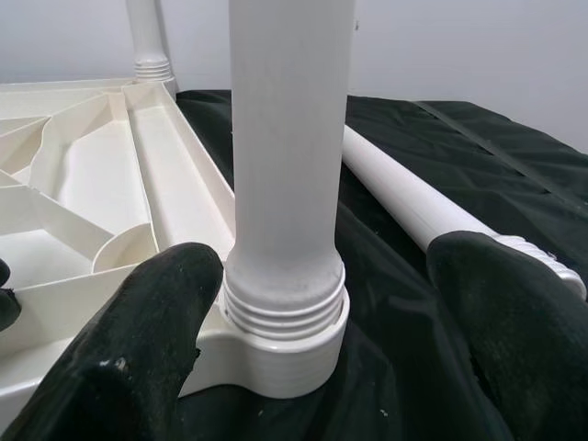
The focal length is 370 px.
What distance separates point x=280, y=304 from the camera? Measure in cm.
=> Its depth is about 11.9 cm.
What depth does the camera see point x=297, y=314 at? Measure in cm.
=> I'd estimate 12.0 cm.
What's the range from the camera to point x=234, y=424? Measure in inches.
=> Maybe 4.9 in.
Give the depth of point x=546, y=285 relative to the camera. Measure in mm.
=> About 68 mm.
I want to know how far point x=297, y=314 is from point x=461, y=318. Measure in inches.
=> Roughly 2.0 in.
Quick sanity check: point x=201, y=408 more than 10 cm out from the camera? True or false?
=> True
